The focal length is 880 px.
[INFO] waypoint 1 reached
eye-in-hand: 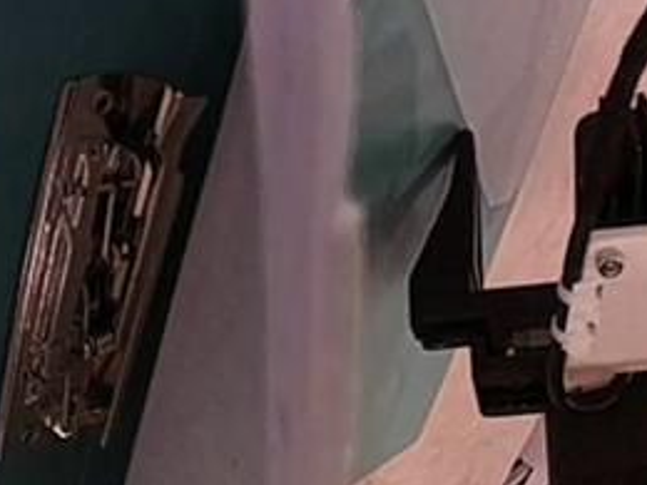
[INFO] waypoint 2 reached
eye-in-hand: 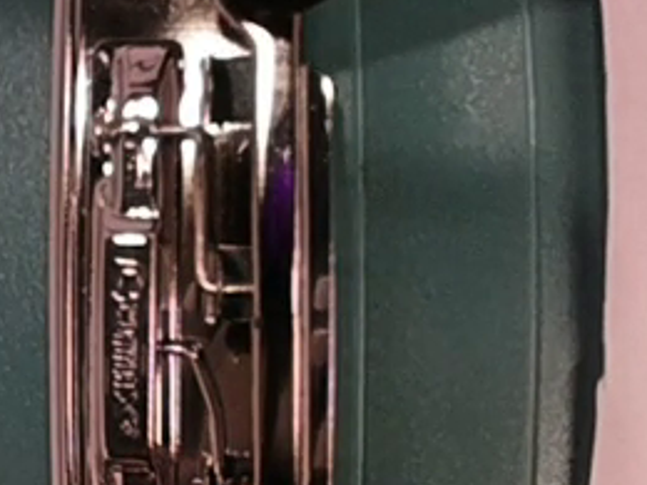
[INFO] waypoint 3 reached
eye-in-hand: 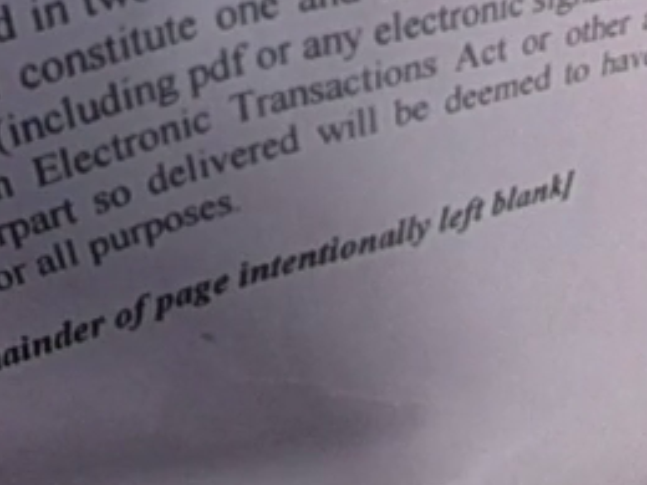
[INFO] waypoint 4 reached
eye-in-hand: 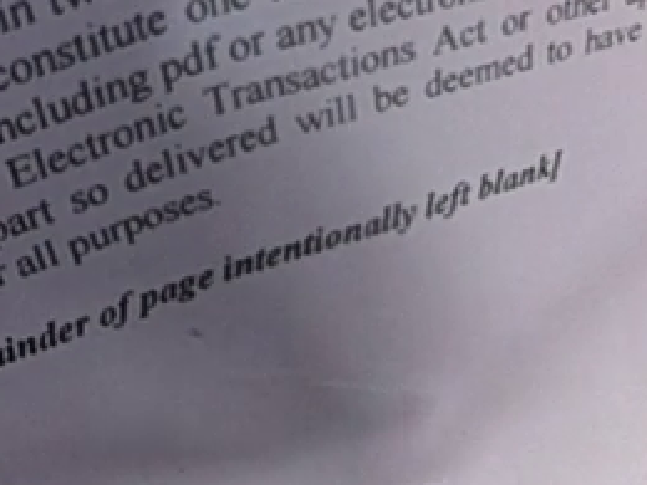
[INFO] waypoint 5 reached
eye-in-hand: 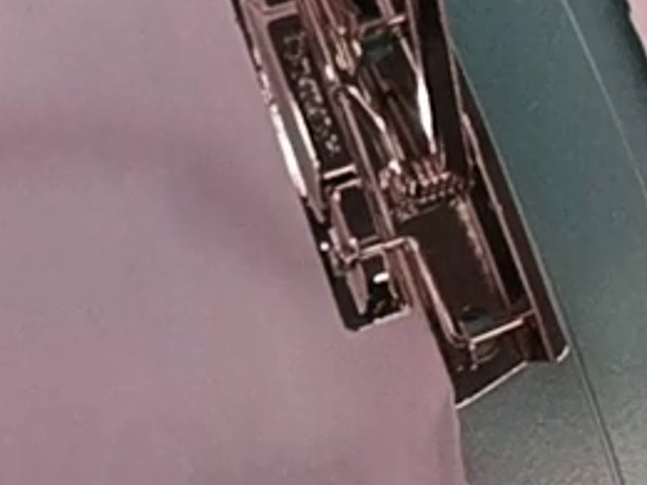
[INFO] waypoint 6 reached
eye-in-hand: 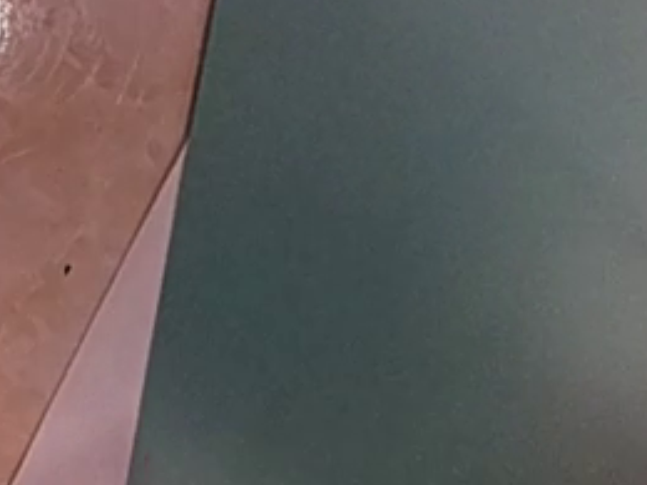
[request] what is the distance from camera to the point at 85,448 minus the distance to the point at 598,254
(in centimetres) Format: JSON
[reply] {"estimate_cm": -8.7}
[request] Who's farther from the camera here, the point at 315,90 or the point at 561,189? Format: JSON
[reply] {"estimate": "point at 561,189"}
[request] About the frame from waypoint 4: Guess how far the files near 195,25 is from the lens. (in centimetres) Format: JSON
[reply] {"estimate_cm": 6.4}
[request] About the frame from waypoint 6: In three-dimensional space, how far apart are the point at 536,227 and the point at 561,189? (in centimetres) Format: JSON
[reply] {"estimate_cm": 1.7}
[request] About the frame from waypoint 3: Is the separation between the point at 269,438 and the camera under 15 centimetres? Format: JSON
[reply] {"estimate": true}
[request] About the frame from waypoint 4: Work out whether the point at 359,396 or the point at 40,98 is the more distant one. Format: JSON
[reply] {"estimate": "point at 359,396"}
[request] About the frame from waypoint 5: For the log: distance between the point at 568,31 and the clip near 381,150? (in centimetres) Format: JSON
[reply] {"estimate_cm": 3.6}
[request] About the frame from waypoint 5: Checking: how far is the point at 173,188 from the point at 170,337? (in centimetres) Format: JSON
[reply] {"estimate_cm": 2.2}
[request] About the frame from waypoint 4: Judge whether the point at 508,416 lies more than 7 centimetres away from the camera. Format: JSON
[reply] {"estimate": true}
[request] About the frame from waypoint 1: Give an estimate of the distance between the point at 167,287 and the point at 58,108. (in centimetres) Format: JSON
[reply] {"estimate_cm": 6.8}
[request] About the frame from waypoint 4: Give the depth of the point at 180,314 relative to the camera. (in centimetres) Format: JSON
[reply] {"estimate_cm": 7.9}
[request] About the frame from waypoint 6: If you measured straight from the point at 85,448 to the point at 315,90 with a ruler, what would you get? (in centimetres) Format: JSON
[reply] {"estimate_cm": 11.9}
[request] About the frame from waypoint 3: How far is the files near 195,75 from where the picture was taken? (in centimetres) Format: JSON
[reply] {"estimate_cm": 6.7}
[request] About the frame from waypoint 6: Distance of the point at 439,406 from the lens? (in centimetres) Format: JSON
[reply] {"estimate_cm": 28.4}
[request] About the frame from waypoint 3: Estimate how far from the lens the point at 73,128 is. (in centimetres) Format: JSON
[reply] {"estimate_cm": 6.4}
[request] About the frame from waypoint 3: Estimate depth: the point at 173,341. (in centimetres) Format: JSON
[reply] {"estimate_cm": 8.1}
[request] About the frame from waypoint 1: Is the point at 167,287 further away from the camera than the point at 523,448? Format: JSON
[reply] {"estimate": false}
